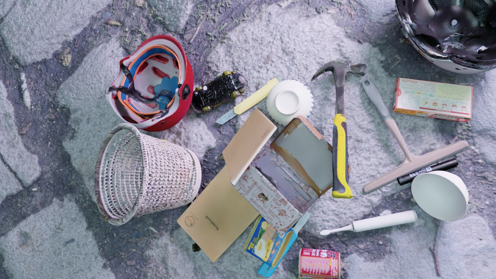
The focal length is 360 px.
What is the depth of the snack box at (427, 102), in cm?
78.8
